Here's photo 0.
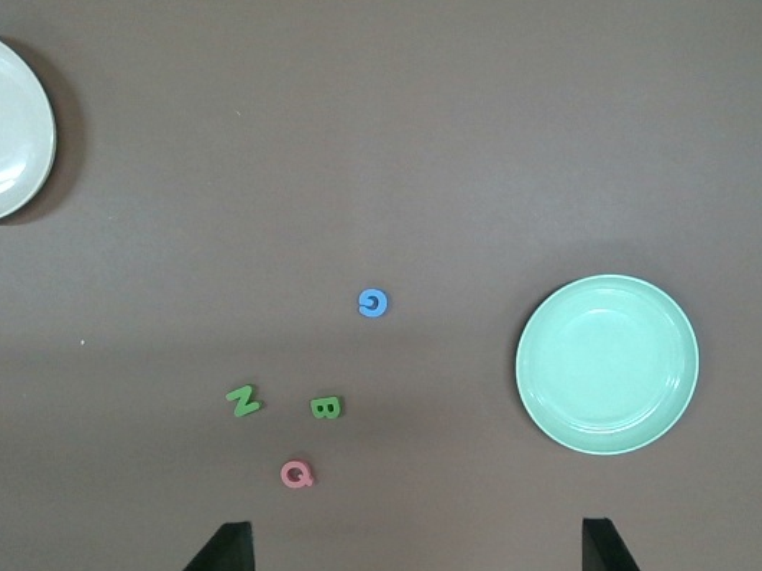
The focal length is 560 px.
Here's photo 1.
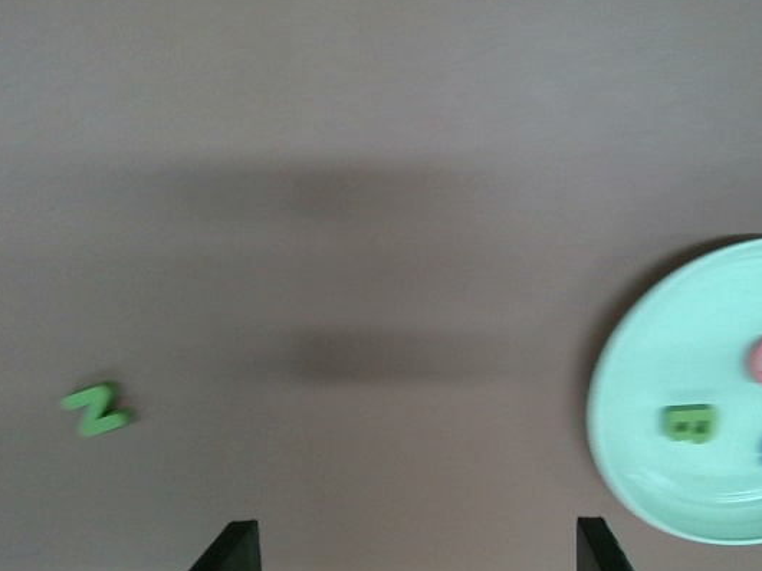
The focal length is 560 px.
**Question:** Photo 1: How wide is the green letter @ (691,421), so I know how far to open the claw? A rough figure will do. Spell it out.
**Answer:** twenty-four millimetres

